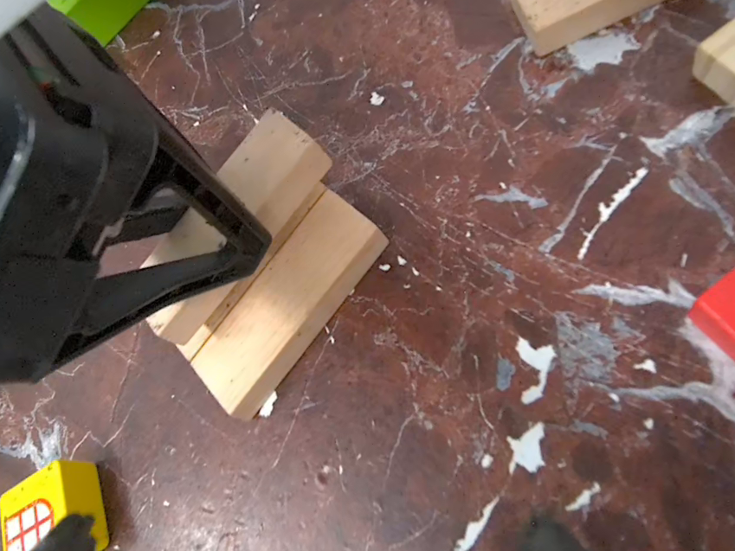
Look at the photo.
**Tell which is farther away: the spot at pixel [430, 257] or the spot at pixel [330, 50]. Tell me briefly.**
My answer is the spot at pixel [330, 50].

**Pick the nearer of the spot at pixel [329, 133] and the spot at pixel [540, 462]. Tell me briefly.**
Pretty sure it's the spot at pixel [540, 462].

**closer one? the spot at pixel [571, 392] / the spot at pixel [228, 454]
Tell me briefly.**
The spot at pixel [571, 392].

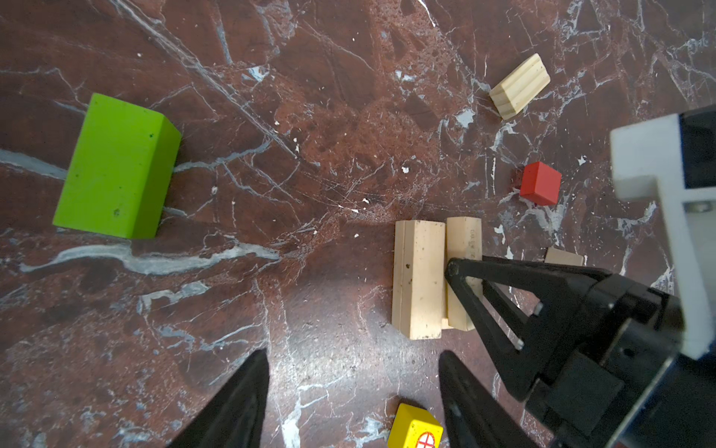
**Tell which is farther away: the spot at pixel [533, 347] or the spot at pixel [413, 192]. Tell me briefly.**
My answer is the spot at pixel [413, 192].

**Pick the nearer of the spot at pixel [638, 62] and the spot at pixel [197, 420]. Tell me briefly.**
Pretty sure it's the spot at pixel [197, 420].

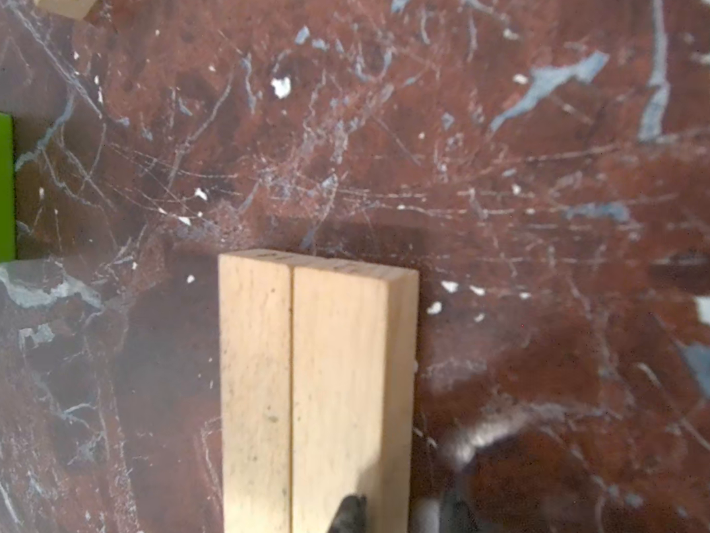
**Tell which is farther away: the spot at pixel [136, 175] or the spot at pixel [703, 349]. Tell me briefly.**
My answer is the spot at pixel [136, 175].

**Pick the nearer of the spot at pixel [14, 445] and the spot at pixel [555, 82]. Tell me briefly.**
Pretty sure it's the spot at pixel [555, 82].

